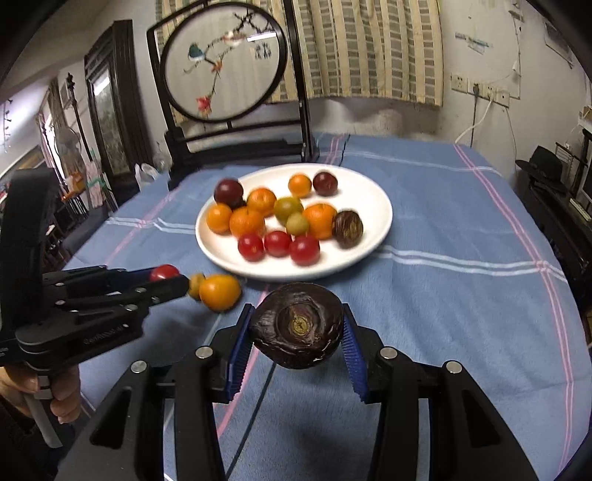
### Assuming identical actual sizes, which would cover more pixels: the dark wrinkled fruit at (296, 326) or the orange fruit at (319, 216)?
the dark wrinkled fruit

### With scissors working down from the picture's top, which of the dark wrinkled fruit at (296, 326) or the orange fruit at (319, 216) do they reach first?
the orange fruit

